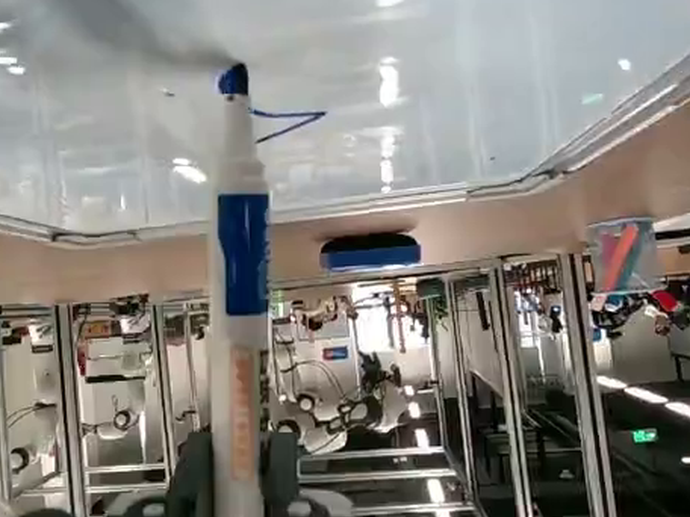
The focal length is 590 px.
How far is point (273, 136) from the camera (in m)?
0.213
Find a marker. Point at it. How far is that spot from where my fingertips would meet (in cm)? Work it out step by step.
Where the fingertips would meet: pixel (243, 461), depth ≈ 15.6 cm
Marker: pixel (239, 216), depth ≈ 13.0 cm
Forward = object depth - fingertip depth = 13.0 - 15.6 = -2.6 cm
Right of the fingertips ≈ 0.0 cm
Down from the fingertips ≈ -6.3 cm
Distance = √(forward² + right² + down²) = √((-2.6)² + 0.0² + (-6.3)²) = 6.8 cm
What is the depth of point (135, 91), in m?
0.156
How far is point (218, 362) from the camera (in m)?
0.137
